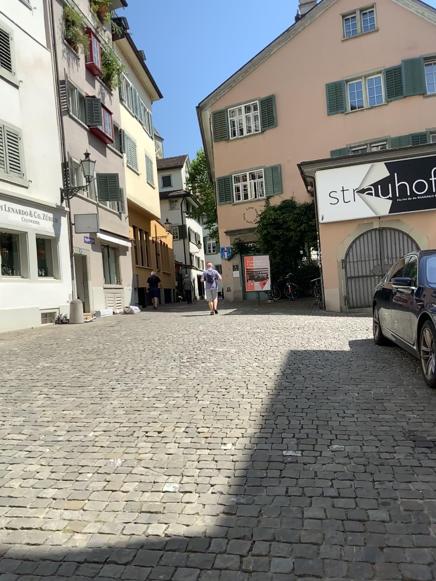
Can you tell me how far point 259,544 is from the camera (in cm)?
222

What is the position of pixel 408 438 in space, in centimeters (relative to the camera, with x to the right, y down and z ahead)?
(134, 105, 341)

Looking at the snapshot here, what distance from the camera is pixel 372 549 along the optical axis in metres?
2.15

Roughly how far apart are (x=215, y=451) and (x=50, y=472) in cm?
109

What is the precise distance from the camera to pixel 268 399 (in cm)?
457

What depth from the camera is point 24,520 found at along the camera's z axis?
255 centimetres

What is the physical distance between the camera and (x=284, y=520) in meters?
2.42

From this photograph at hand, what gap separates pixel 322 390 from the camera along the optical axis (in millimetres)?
4766

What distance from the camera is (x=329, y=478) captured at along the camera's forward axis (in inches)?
111

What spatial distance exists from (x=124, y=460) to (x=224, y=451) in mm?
673

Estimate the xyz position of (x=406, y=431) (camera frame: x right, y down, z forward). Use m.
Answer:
(1.37, 1.04, 3.55)

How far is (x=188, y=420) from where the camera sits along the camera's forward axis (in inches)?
160

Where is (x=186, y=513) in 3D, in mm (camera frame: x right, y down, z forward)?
(-170, 1166, 2520)

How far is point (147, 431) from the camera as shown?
3.81 metres
